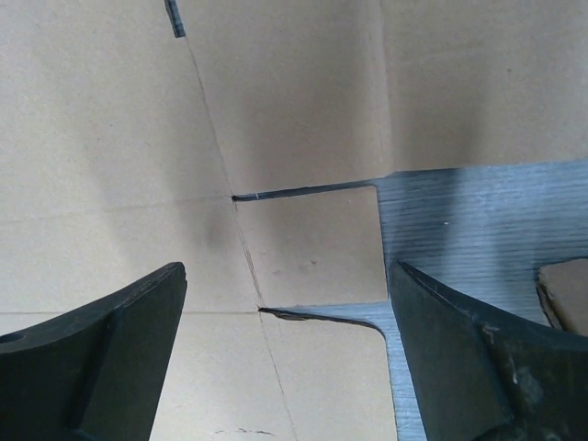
Work out how far pixel (327,15) is from the camera's viewpoint. Use inches.
=> 4.4
Quick one: pixel (177,192) nearer the lens than pixel (130,263)? (yes/no)
=> yes
Is pixel (246,339) or pixel (28,90) the nearer one?
=> pixel (28,90)
Pixel (215,174) is how far from the camera? Use inches.
=> 5.8
What distance is pixel (284,321) from the camera at? Use inches.
=> 7.0
How far from pixel (284,321) is pixel (327,15)? Use inches.
=> 5.1
